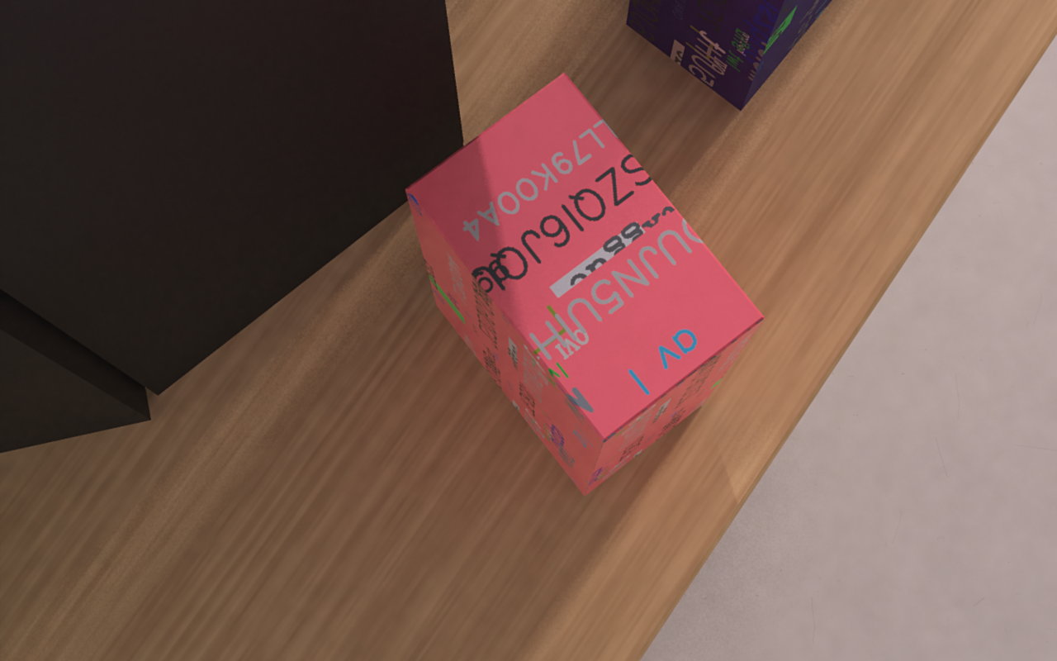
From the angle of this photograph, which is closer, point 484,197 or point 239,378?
point 484,197

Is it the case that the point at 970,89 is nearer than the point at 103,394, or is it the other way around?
the point at 103,394

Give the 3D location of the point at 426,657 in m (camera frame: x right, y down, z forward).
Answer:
(-0.039, 0.126, 0.612)

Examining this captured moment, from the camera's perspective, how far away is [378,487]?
0.625 meters

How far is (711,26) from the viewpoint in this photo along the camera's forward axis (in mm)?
604

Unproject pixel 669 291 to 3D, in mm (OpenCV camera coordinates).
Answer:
(42, -12, 469)

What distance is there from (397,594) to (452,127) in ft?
0.597

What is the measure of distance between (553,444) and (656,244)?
14.3cm

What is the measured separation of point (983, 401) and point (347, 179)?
1101 millimetres

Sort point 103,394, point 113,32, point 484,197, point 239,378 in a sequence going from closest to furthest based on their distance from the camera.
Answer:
1. point 113,32
2. point 484,197
3. point 103,394
4. point 239,378

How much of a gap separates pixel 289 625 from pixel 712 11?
28.5 centimetres

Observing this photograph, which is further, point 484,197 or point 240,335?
point 240,335

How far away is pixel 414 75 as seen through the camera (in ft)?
1.746

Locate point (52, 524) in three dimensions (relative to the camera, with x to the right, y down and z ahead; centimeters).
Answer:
(-18.7, 7.6, 62.3)

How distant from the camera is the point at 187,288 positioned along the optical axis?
0.551 meters

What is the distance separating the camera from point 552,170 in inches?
18.74

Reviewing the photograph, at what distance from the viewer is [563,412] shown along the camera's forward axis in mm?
499

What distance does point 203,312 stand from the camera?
1.921ft

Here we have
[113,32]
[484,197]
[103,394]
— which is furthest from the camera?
[103,394]

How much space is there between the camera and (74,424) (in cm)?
60.2

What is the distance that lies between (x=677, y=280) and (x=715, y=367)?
46 millimetres

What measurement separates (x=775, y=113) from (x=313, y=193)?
0.206 m

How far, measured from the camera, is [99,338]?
532mm
